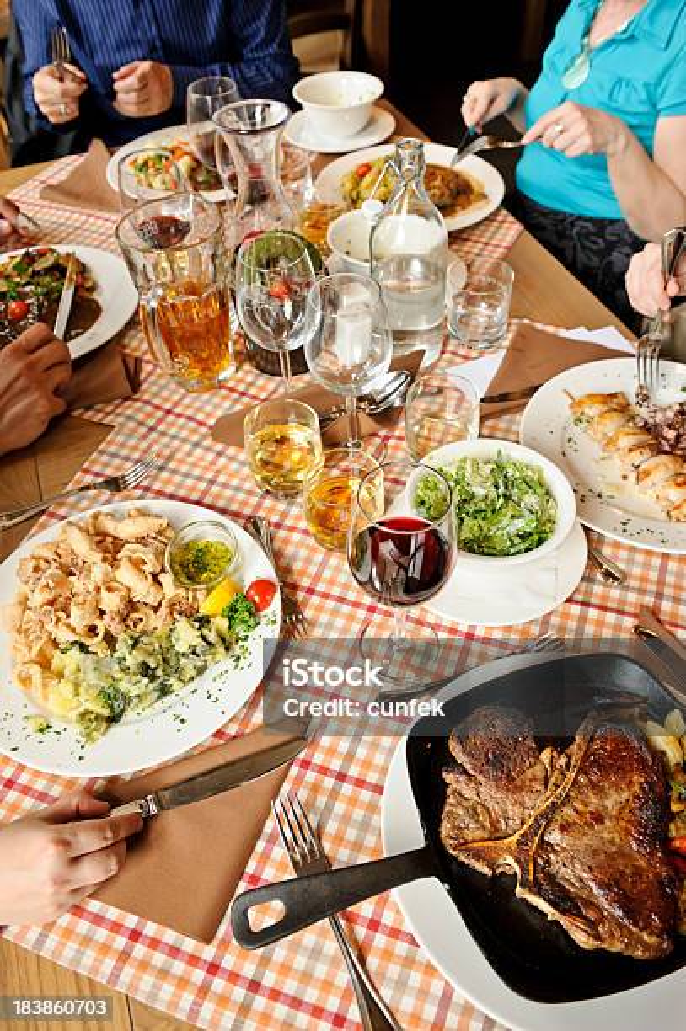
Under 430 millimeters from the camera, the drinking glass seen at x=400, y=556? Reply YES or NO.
NO.

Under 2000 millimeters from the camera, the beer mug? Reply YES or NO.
YES.

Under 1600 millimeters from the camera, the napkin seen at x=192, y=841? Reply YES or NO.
YES.

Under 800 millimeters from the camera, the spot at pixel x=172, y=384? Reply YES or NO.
NO.

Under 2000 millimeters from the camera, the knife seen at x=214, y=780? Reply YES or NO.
YES.

